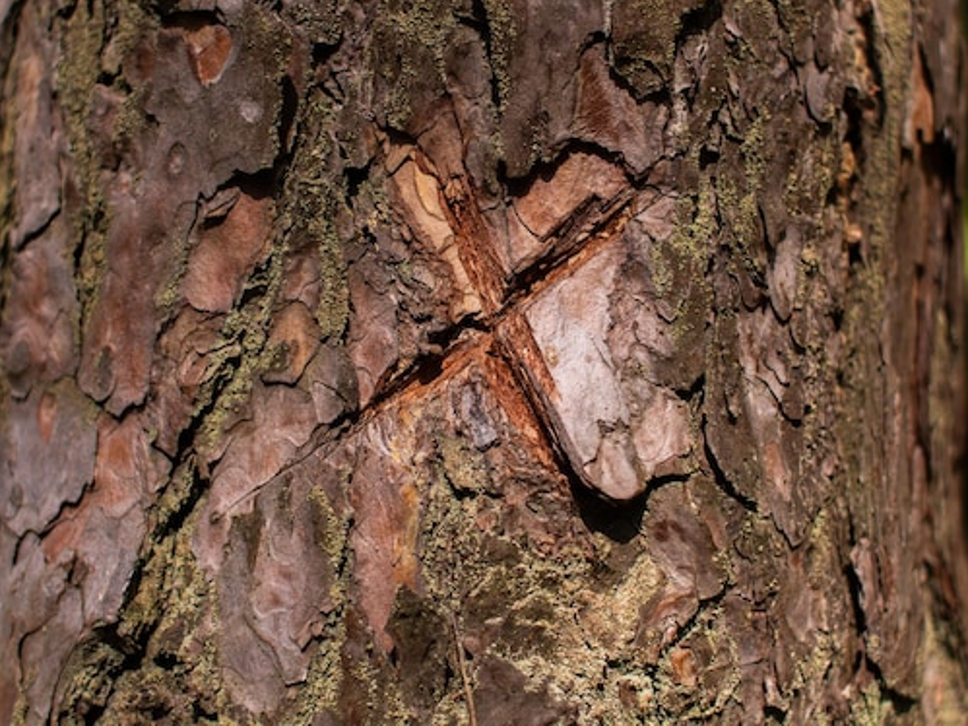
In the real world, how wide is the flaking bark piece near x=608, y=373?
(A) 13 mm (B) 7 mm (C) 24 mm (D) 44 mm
D

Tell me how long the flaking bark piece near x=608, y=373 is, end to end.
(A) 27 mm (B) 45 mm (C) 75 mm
C

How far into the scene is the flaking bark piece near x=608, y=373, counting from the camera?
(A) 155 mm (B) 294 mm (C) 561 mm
C

